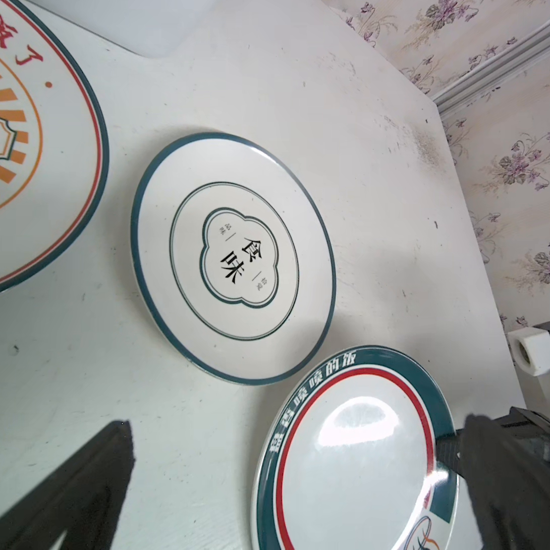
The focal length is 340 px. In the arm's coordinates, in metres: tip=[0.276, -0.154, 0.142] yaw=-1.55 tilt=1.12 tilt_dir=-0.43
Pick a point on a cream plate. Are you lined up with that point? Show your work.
Cream plate: pixel (352, 485)
Where the gripper would land if it went straight down: (132, 438)
Offset right in the picture ~ 0.156 m
Offset up in the picture ~ -0.031 m
Picture right, in the arm's axes = (cos(yaw), sin(yaw)) = (cos(-1.55), sin(-1.55)) = (0.021, -1.000)
Picture up, in the arm's axes = (-sin(yaw), cos(yaw)) = (1.000, 0.021)
Move = offset right * picture right + offset up * picture up = 0.156 * (0.021, -1.000) + (-0.031) * (1.000, 0.021) = (-0.028, -0.157) m
Target = tip + move = (0.276, -0.154) + (-0.028, -0.157) = (0.248, -0.311) m
Length of the move = sqrt((-0.028)**2 + (-0.157)**2) = 0.159 m
Lined up (within 0.02 m)? 0.159 >= 0.02, so no
